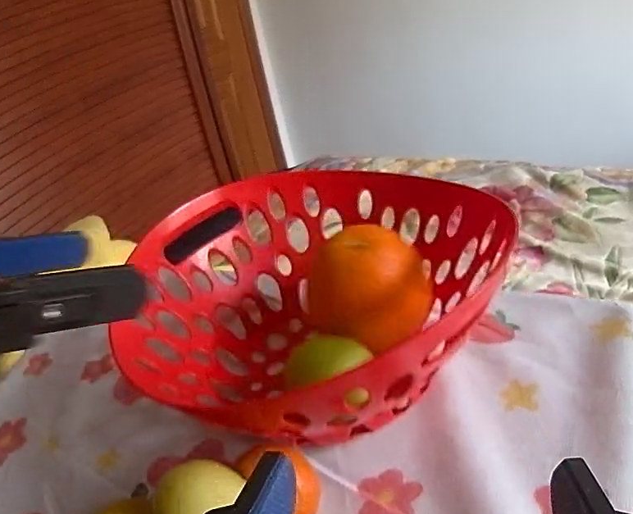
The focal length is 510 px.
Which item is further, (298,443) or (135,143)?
(135,143)

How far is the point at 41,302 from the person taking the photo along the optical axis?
140 mm

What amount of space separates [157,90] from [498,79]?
1302mm

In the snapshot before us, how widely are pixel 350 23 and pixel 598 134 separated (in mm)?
1107

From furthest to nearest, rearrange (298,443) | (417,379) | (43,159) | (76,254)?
(43,159) > (298,443) > (76,254) > (417,379)

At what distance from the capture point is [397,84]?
2.039 meters

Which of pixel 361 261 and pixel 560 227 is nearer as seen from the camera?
pixel 361 261

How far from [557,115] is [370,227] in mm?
1782

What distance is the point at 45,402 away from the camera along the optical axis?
38.5 cm

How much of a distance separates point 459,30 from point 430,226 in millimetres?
1739

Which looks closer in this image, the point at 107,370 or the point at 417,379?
the point at 417,379

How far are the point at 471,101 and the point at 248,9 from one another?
42.64 inches

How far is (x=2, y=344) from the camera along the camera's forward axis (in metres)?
0.123

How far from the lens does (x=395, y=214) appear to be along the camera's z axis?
1.176 ft

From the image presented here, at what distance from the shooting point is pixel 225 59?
6.711ft

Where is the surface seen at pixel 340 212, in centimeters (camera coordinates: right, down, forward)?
(1.8, -3.4, 38.3)

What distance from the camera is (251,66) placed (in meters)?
2.192

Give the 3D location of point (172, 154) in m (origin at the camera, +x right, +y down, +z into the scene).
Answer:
(-0.356, -0.253, 1.188)

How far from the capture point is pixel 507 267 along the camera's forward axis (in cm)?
20.4

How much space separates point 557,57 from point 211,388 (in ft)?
5.998

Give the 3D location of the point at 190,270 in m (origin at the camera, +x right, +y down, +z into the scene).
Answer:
(-0.089, 0.007, 0.351)

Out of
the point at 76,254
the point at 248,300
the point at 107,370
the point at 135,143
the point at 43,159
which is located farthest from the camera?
the point at 135,143

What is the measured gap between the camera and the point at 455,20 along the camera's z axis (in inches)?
69.32
